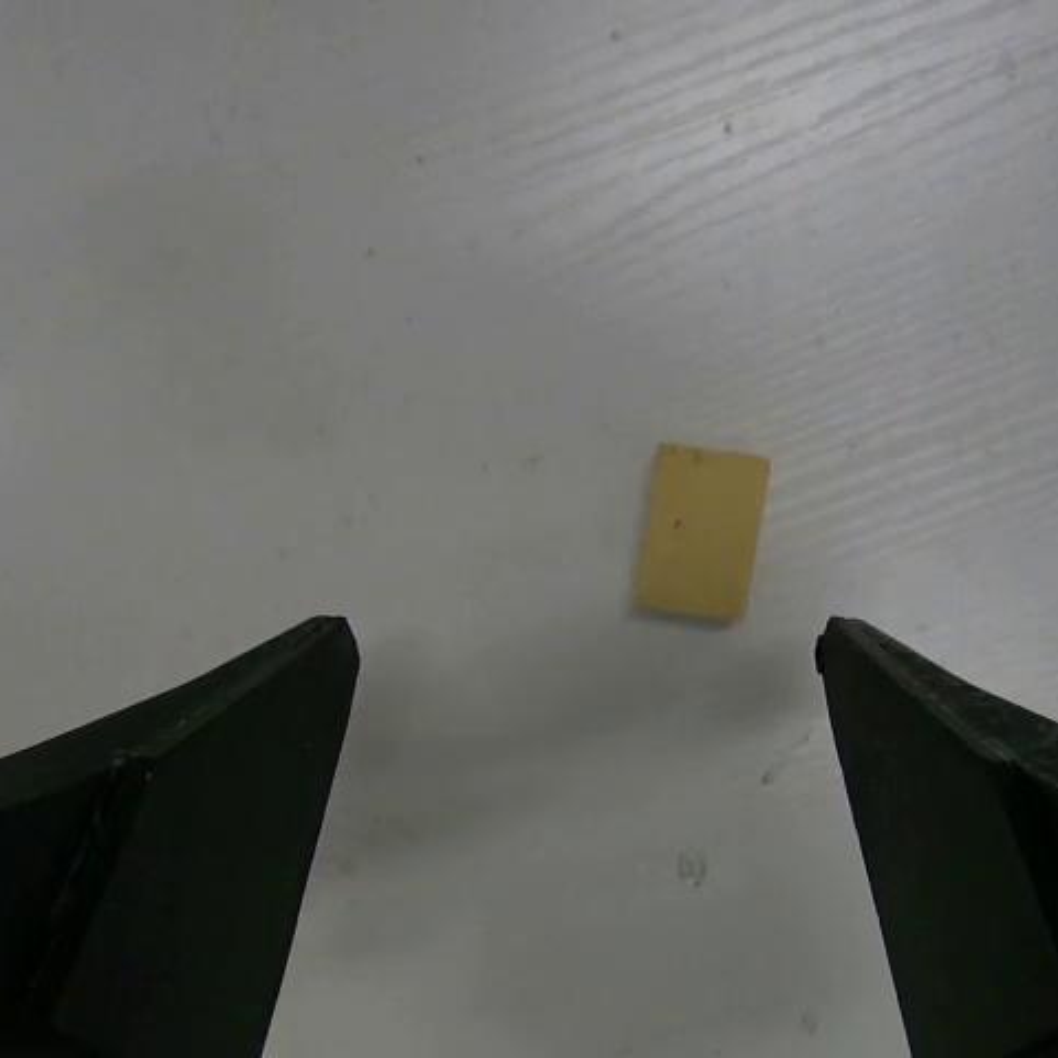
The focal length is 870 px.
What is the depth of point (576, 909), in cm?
19.4
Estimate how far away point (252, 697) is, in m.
0.109
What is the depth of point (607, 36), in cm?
16.6
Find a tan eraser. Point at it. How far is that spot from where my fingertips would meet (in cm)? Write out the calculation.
Where the fingertips would meet: at (587, 635), depth ≈ 14.9 cm
Tan eraser: at (710, 494), depth ≈ 16.7 cm
Ahead = object depth − fingertip depth = 16.7 − 14.9 = 1.8 cm
Right of the fingertips ≈ 2.3 cm
Down from the fingertips ≈ -2.5 cm
Total distance = √(ahead² + right² + down²) = √(1.8² + 2.3² + (-2.5)²) = 3.8 cm
